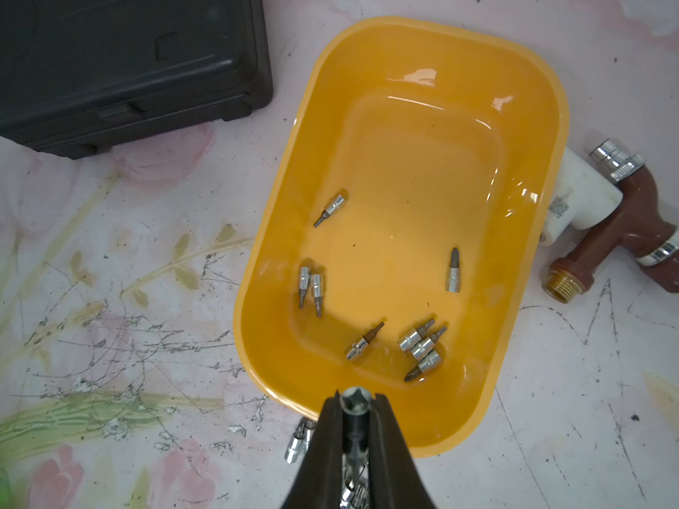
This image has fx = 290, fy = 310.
Depth reading at the storage box at pixel (283, 176)?
a: 18.8 centimetres b: 38.2 centimetres
a
What depth would a depth sensor at the camera report for pixel (182, 468)?
a: 101.4 centimetres b: 40.9 centimetres c: 64.4 centimetres d: 26.0 centimetres
d
How far are the storage box at pixel (283, 176) and pixel (524, 342) from each other?
a: 32.0 centimetres b: 47.9 centimetres c: 21.3 centimetres
c
Estimate how far from the lens pixel (86, 282) is.
a: 9.6 centimetres b: 5.5 centimetres c: 29.0 centimetres d: 16.7 centimetres
c
Find the distance between pixel (376, 149) and the camera.
a: 50.5 centimetres b: 24.2 centimetres
b
Compute the norm of the vector from pixel (335, 280) to pixel (182, 468).
a: 10.8 centimetres b: 20.5 centimetres
b
Camera-to-pixel (509, 370) range?
a: 21.7 centimetres b: 11.7 centimetres c: 3.4 centimetres d: 6.3 centimetres
a
